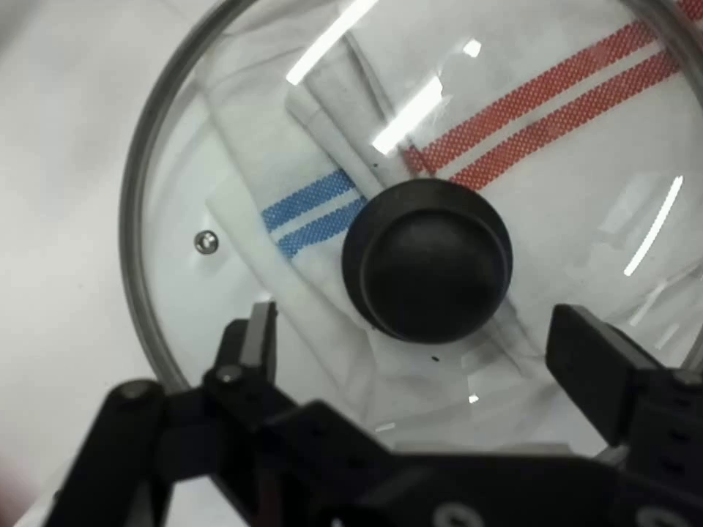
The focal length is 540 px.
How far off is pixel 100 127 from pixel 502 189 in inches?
6.90

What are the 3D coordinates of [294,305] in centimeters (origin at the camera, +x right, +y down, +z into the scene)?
(-2.6, 1.9, 24.2)

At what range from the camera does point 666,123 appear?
213 mm

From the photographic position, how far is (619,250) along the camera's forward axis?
0.707 ft

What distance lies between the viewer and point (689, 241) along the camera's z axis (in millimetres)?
217

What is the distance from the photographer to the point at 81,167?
0.774ft

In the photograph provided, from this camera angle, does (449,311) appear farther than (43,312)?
No

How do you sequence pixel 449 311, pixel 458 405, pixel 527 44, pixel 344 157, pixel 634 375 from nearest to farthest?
pixel 634 375, pixel 449 311, pixel 527 44, pixel 344 157, pixel 458 405

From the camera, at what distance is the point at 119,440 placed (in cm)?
9.4

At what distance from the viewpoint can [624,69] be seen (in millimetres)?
209

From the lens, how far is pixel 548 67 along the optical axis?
20.5 centimetres

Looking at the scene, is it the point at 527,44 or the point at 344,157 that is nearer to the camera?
the point at 527,44

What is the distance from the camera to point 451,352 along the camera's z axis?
234 millimetres

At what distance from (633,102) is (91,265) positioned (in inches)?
9.26

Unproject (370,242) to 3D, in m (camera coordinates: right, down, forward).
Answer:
(0.006, -0.007, 0.181)

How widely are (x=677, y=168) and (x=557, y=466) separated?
0.533 ft

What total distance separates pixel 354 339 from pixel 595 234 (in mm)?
106

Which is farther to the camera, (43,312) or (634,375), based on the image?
(43,312)

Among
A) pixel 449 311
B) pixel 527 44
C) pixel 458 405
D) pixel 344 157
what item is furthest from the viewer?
pixel 458 405

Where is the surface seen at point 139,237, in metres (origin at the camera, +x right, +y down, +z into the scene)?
(-0.093, -0.011, 0.231)

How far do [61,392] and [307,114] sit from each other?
171mm

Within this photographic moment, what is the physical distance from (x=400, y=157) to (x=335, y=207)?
40 millimetres

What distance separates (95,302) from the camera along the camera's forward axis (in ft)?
0.79
